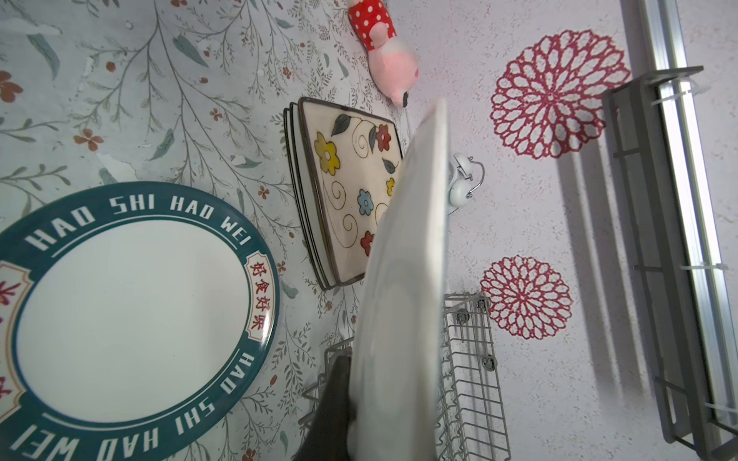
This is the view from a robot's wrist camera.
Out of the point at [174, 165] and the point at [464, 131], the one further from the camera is the point at [464, 131].
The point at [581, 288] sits 492 mm from the camera.
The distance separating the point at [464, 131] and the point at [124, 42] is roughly 568 mm.
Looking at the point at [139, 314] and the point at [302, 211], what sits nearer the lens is the point at [139, 314].
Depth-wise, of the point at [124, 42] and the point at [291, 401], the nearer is the point at [124, 42].
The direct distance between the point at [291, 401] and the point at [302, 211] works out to 203 mm.
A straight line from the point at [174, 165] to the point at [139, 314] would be 122 mm long.
